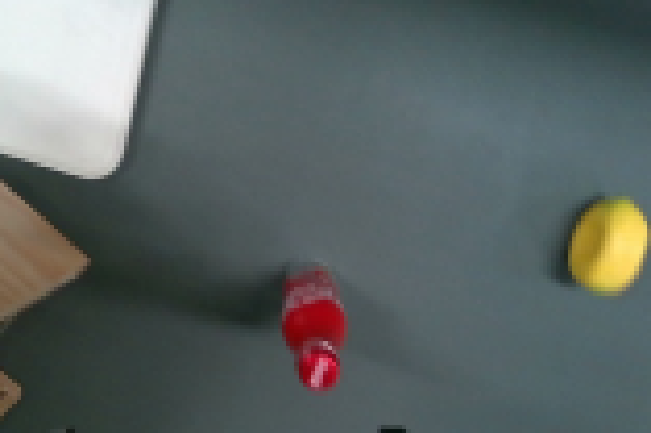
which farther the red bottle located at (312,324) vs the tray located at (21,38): the tray
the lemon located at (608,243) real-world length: 8.9 cm
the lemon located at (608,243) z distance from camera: 44.4 cm
